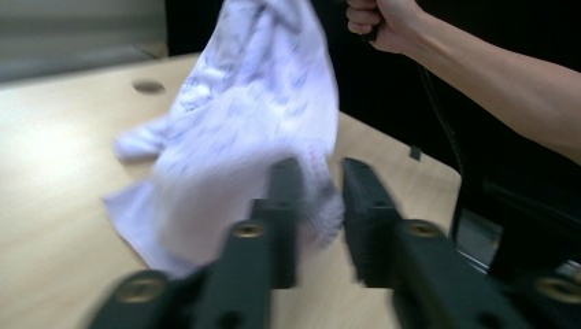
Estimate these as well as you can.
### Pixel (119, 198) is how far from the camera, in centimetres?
It's about 31.2 centimetres away.

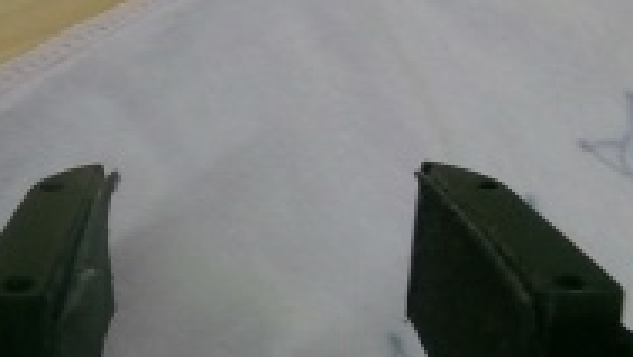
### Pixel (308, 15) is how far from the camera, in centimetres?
It's about 17.8 centimetres away.

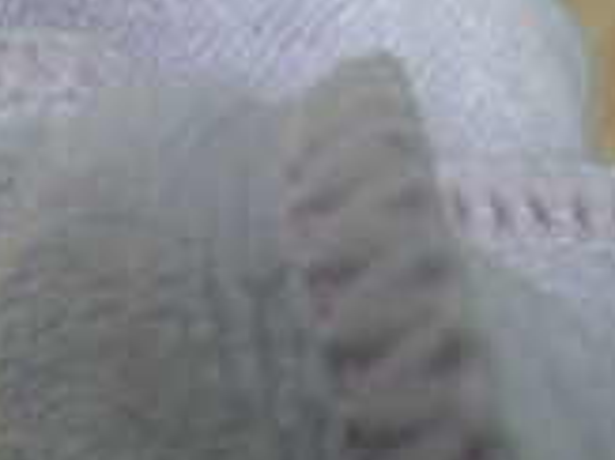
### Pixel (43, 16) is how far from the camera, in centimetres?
It's about 7.7 centimetres away.

